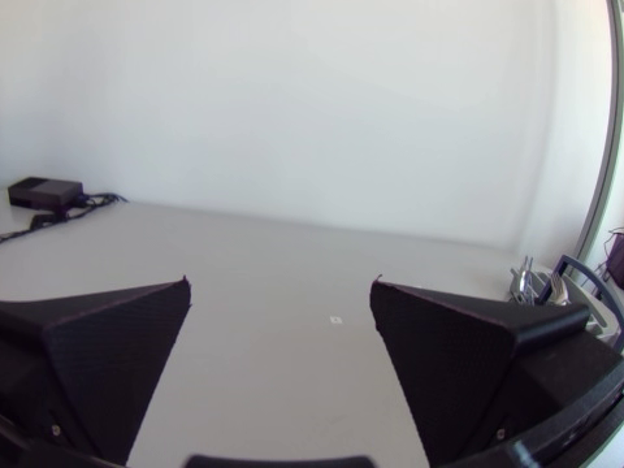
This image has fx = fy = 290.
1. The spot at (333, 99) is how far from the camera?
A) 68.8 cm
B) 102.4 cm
A)
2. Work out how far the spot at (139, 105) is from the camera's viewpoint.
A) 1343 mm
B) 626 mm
B)
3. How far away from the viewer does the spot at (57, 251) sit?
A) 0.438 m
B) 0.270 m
A)
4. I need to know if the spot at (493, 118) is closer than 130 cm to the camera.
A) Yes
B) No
A)
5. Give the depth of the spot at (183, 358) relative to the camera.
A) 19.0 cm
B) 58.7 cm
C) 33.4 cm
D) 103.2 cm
C)
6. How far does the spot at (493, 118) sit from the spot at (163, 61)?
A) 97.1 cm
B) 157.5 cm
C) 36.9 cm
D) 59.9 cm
A)
